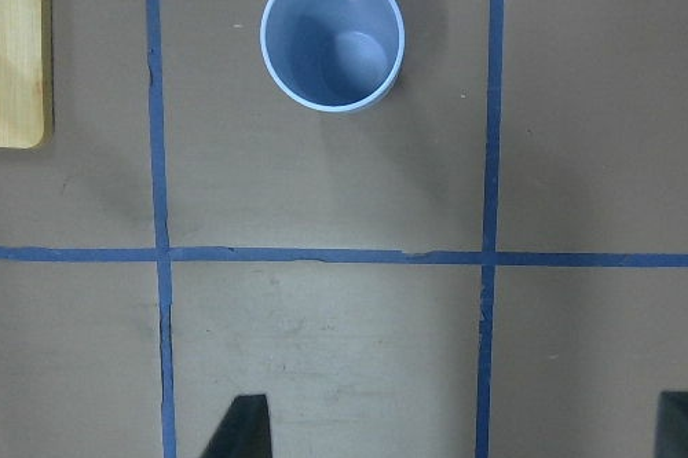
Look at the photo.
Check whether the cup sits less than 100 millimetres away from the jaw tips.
no
